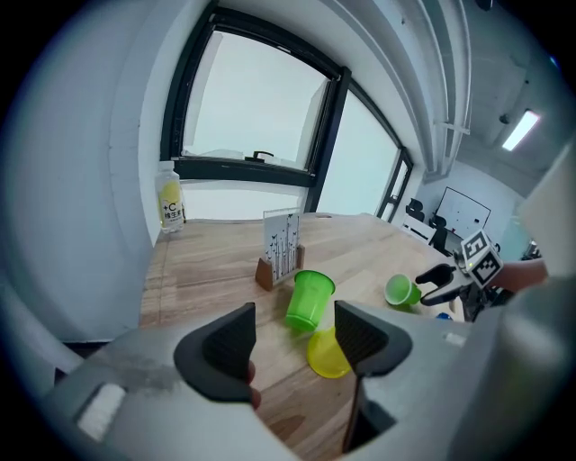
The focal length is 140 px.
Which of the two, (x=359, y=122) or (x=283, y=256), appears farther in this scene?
(x=359, y=122)

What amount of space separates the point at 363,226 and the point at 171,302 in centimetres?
82.9

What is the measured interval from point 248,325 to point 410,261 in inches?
25.85

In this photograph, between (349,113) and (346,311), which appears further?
(349,113)

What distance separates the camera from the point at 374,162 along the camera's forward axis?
132.1cm

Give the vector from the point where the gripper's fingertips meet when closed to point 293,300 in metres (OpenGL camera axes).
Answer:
(-0.004, -0.044, -0.078)

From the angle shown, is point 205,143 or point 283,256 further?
point 205,143

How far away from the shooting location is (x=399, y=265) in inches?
16.31

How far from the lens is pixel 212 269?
0.253 metres

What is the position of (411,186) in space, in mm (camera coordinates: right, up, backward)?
(2411, 940, -2107)

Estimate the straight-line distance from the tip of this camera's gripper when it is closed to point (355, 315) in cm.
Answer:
5.5

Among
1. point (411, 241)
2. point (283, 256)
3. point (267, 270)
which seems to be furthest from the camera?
point (411, 241)

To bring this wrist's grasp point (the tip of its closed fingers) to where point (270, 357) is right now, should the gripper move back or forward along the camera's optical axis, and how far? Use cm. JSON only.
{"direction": "forward", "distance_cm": 3.2}

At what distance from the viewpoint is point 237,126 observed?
57.7cm

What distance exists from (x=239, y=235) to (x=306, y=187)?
28.32 inches

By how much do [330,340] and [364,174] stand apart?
5.169ft

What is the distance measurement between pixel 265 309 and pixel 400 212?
10.502 ft

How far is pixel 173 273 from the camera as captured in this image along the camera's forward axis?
214 millimetres

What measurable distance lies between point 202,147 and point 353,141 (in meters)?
1.135

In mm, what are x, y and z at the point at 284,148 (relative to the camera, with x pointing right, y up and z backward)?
(-38, 545, -779)

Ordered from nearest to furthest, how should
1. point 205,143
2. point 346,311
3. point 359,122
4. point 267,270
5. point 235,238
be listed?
point 346,311
point 267,270
point 235,238
point 205,143
point 359,122

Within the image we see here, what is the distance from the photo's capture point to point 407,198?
2210mm

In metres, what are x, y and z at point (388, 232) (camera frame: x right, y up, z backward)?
(0.600, 0.007, -0.735)

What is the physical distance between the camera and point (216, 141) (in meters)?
0.565

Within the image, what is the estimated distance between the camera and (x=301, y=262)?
0.298 metres

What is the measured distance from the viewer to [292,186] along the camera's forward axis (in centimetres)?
90.3

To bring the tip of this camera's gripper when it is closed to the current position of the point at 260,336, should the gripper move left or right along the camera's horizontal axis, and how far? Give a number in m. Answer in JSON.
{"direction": "left", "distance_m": 0.051}
